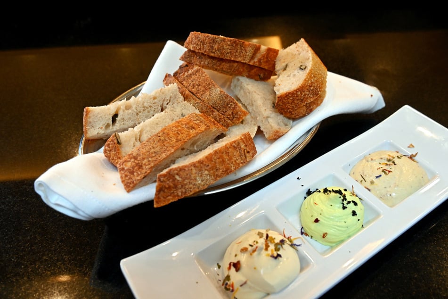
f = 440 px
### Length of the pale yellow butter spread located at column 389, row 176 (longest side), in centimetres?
7.1

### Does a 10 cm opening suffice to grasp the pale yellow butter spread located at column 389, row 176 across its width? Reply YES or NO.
YES.

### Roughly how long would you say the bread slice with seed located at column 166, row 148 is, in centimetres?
9.5

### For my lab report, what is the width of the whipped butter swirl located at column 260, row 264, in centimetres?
6.8

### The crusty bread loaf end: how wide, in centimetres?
5.0

